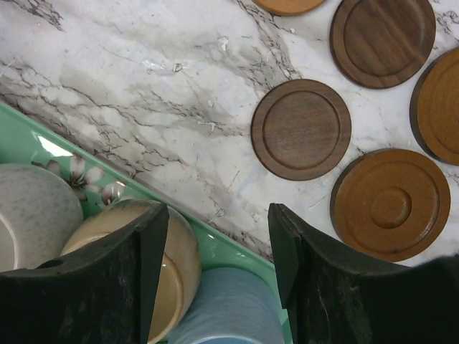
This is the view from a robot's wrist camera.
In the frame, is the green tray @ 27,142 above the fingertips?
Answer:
Yes.
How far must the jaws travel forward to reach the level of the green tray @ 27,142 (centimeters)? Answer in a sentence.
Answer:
The along-axis distance from the fingertips to the green tray @ 27,142 works out to 10.1 centimeters.
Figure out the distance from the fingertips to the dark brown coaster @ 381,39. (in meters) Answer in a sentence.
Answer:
Right now, the dark brown coaster @ 381,39 is 0.210 meters from the gripper tips.
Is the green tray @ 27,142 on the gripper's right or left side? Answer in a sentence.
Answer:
Relative to my fingers, the green tray @ 27,142 is on my left.
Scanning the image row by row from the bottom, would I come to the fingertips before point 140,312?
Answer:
No.
